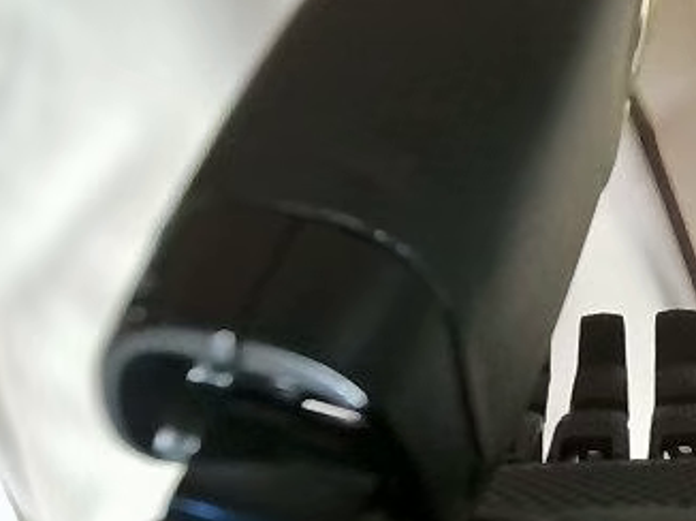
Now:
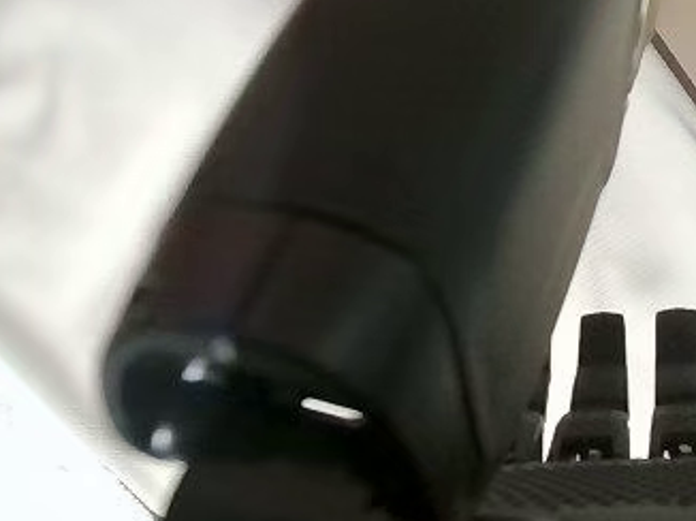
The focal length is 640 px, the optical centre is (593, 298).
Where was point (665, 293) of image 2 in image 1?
hidden
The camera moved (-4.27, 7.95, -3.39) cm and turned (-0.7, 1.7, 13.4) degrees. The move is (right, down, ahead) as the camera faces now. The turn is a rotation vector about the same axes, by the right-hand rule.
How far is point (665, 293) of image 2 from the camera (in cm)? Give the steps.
Same point in image 1: hidden, so can't triangulate
Estimated depth ≈ 40.5 cm
